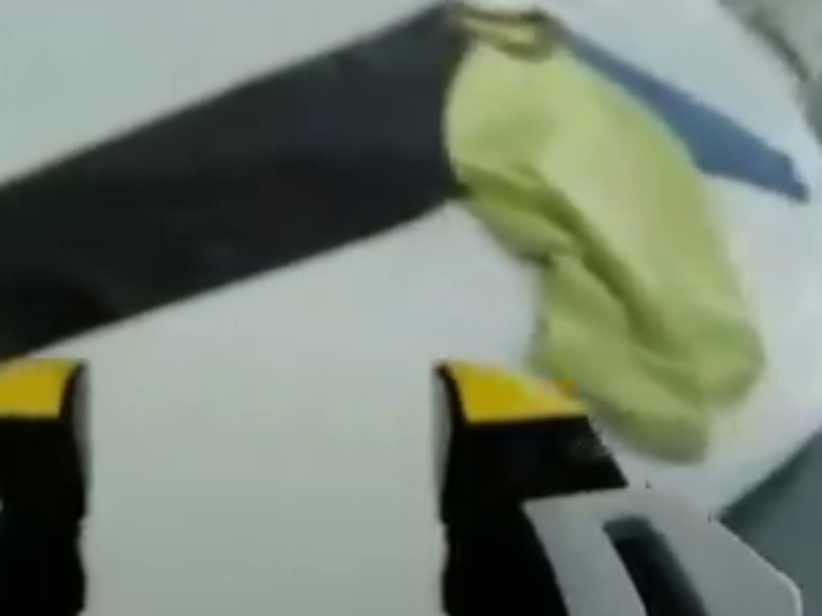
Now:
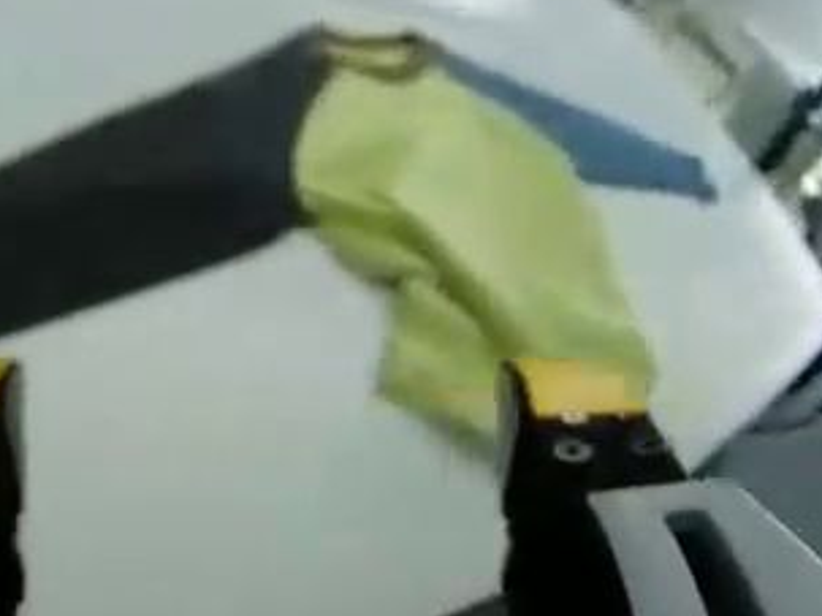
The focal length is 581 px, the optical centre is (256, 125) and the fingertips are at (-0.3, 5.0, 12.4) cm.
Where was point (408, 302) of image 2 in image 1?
[557, 279]
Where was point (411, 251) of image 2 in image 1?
[557, 227]
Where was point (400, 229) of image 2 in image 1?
[546, 204]
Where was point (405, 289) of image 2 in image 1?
[555, 265]
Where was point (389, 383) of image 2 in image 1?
[541, 360]
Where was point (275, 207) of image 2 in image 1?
[428, 178]
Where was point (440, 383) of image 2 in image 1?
[589, 362]
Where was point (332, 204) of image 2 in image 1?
[483, 177]
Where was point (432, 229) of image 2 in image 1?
[577, 206]
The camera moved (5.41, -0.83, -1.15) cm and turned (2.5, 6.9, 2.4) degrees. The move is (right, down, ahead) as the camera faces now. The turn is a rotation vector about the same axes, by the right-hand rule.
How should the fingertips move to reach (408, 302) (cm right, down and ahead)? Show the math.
Match in image 1: (557, 279)
Lens distortion: too large to triangulate
Depth ≈ 33.4 cm
Right of the camera ≈ 9.3 cm
Down from the camera ≈ 10.8 cm
From the fingertips = (right, down, depth) − fingertips = (9.3, 10.8, 33.4) − (-0.3, 5.0, 12.4) = (9.6, 5.8, 21.0) cm
Between the fingers? no
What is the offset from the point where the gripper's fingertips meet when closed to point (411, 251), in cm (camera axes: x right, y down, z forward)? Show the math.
Match in image 1: (557, 227)
Lens distortion: too large to triangulate
Depth ≈ 35.8 cm
Right of the camera ≈ 10.0 cm
Down from the camera ≈ 8.0 cm
From the fingertips = (right, down, depth) − fingertips = (10.0, 8.0, 35.8) − (-0.3, 5.0, 12.4) = (10.3, 3.0, 23.4) cm
Between the fingers? no
